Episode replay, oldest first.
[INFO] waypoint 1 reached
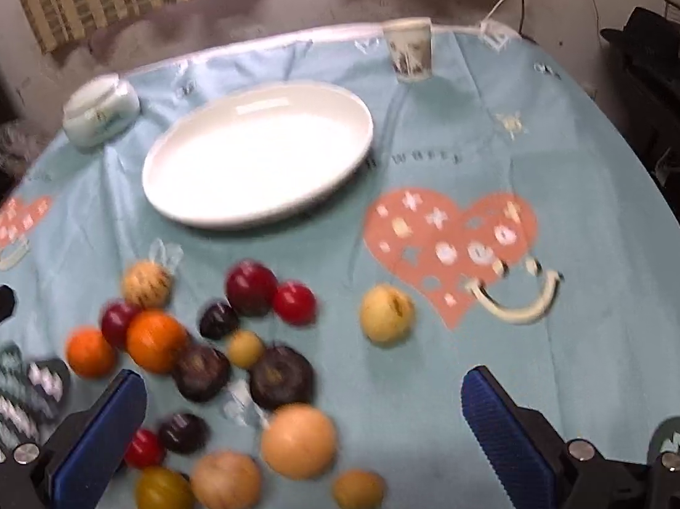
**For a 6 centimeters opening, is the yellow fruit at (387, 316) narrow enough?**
Yes

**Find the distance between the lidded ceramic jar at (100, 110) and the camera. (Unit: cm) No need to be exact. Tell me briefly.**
That's 48 centimeters.

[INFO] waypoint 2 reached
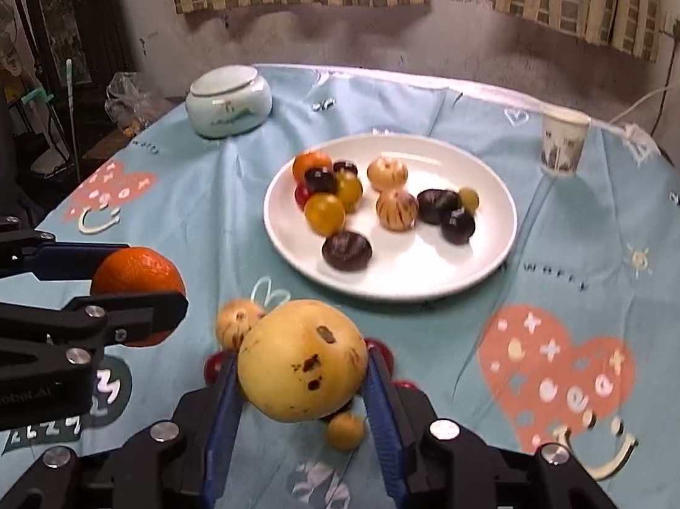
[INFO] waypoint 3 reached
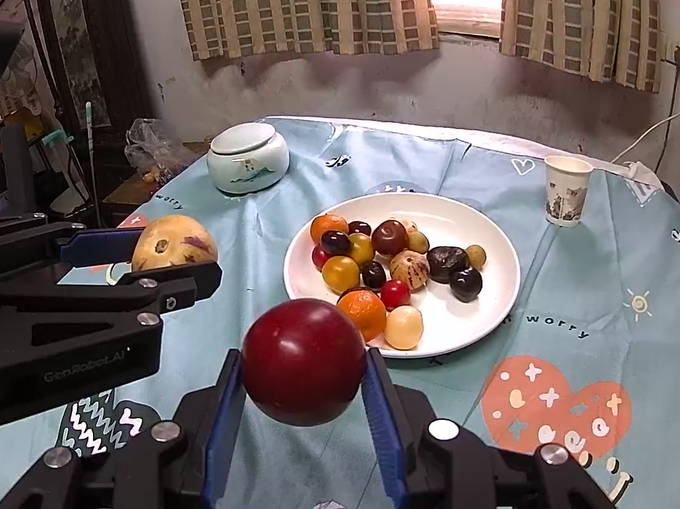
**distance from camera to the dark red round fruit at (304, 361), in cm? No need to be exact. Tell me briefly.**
Approximately 10 centimeters.

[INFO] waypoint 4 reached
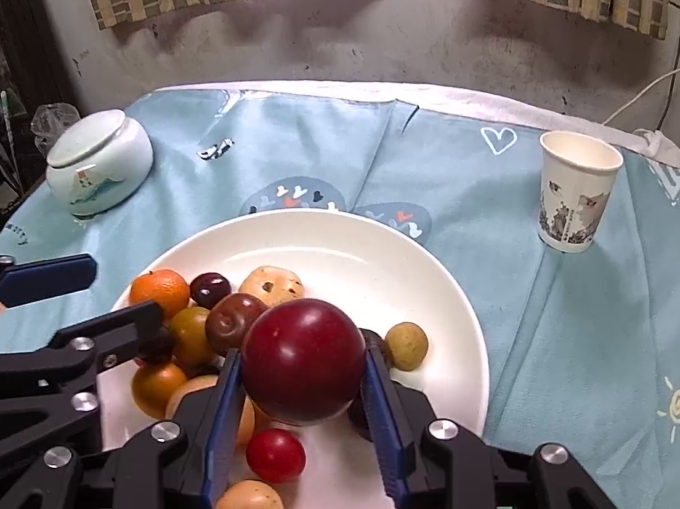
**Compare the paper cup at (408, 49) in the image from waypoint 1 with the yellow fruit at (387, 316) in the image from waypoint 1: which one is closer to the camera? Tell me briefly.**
The yellow fruit is nearer the lens.

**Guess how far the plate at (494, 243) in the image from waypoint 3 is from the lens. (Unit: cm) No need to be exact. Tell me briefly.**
40 centimeters.

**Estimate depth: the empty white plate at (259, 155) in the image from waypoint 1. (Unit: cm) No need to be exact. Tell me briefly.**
The empty white plate at (259, 155) in the image from waypoint 1 sits about 41 centimeters away.

